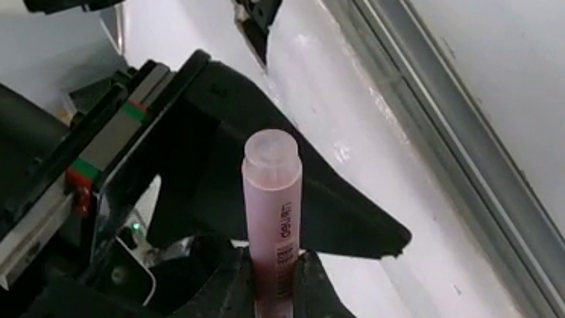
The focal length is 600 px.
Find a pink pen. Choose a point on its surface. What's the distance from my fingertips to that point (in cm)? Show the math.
Where the fingertips would meet: at (275, 259), depth ≈ 14.9 cm
Pink pen: at (271, 168), depth ≈ 10.9 cm
Forward = object depth - fingertip depth = 10.9 - 14.9 = -4.0 cm
Right of the fingertips ≈ 0.1 cm
Down from the fingertips ≈ -2.2 cm
Total distance = √(forward² + right² + down²) = √((-4.0)² + 0.1² + (-2.2)²) = 4.6 cm
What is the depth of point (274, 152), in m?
0.110
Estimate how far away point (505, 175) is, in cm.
32.5
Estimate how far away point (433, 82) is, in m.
0.343
